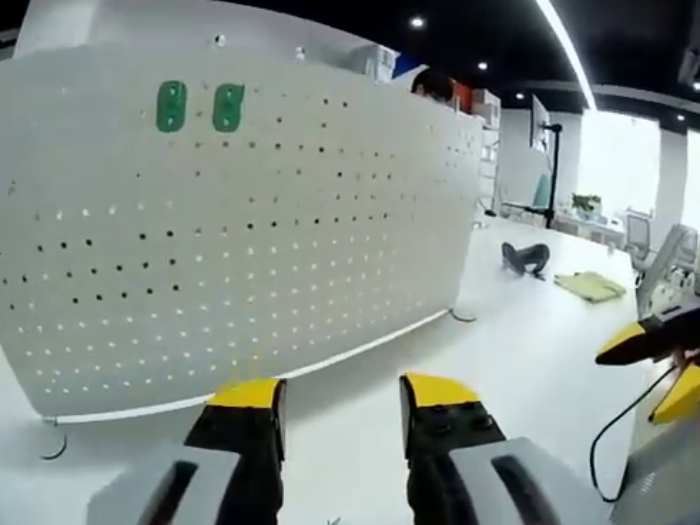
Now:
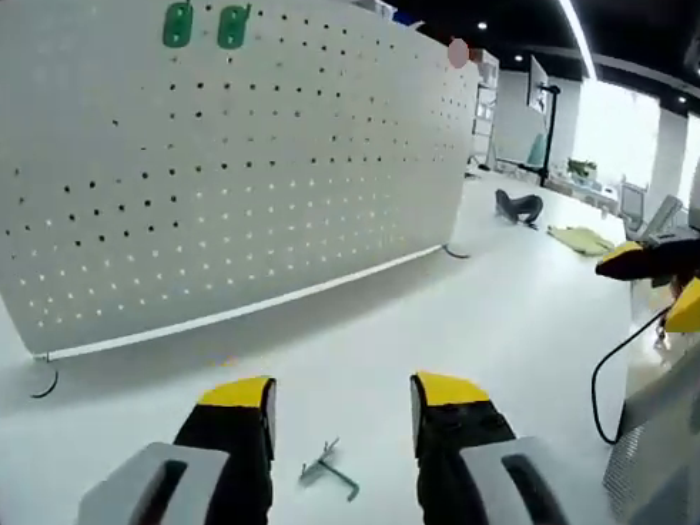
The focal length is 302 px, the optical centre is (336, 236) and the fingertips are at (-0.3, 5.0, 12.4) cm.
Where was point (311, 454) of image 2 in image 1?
out of view
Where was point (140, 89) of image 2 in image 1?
[135, 175]
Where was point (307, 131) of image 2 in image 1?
[307, 212]
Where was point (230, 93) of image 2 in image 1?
[227, 180]
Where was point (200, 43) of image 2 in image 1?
[194, 125]
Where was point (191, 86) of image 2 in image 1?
[187, 173]
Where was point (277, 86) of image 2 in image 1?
[275, 170]
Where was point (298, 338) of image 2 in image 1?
[302, 420]
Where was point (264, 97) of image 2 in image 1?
[263, 183]
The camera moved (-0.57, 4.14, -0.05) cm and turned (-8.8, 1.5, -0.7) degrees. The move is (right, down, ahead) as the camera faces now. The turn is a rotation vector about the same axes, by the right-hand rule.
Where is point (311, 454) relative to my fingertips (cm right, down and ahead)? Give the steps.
Match in image 1: out of view, so can't triangulate
Depth: about 18.9 cm
Right of the camera: about -2.0 cm
Down from the camera: about 16.9 cm
From the fingertips = (right, down, depth) - fingertips = (-2.0, 16.9, 18.9) - (-0.3, 5.0, 12.4) = (-1.7, 11.9, 6.5) cm
Between the fingers? no
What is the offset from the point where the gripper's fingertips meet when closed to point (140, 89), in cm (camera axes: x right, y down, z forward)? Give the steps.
Match in image 1: (135, 175)
Lens distortion: too large to triangulate
Depth: about 19.1 cm
Right of the camera: about -16.4 cm
Down from the camera: about -12.4 cm
From the fingertips = (right, down, depth) - fingertips = (-16.4, -12.4, 19.1) - (-0.3, 5.0, 12.4) = (-16.1, -17.4, 6.7) cm
Between the fingers? no
